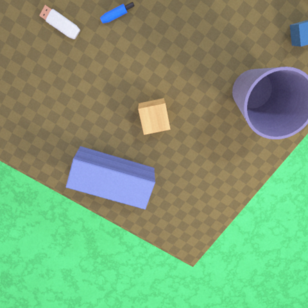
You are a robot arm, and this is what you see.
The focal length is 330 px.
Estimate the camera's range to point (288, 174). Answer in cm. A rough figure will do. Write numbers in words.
One hundred twenty-three centimetres

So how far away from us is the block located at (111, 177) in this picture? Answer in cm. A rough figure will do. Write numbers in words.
Forty-one centimetres

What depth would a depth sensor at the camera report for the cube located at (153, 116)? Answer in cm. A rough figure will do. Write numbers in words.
Forty centimetres

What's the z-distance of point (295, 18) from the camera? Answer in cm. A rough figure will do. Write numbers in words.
Forty centimetres

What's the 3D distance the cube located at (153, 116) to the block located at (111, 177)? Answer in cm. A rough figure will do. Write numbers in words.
Nine centimetres

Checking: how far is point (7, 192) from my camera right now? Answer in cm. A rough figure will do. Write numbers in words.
One hundred twenty-three centimetres

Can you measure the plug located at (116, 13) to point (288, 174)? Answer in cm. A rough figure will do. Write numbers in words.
One hundred five centimetres

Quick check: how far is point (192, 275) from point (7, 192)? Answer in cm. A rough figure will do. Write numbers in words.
Eighty-two centimetres

